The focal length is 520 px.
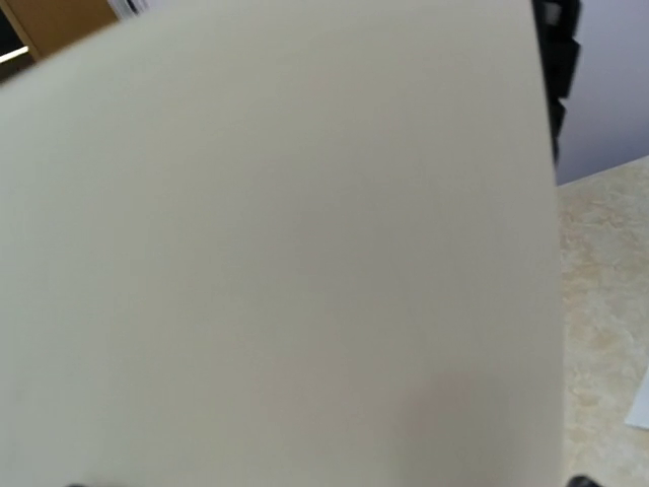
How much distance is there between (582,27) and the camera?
24.66 inches

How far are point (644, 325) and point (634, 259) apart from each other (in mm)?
103

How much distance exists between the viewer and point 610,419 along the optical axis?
1.247 feet

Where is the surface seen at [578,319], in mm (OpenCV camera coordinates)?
(262, 76, 489)

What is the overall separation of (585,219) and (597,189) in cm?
7.1

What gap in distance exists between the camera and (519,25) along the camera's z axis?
0.11 m

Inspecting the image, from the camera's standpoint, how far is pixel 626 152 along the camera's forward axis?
0.70 meters

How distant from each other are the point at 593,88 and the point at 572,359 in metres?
0.42

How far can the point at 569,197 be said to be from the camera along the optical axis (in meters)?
0.67

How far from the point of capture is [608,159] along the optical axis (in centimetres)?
71.1

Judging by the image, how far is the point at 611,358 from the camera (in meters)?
0.43

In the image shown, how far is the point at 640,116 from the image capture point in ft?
2.19

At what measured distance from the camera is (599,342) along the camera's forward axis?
0.45 metres

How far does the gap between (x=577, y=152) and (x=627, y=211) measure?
0.17 metres

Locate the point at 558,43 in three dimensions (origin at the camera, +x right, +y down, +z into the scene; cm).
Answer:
(10.1, -8.5, 19.9)

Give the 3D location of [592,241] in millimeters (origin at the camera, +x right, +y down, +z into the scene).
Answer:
(324, -2, 571)
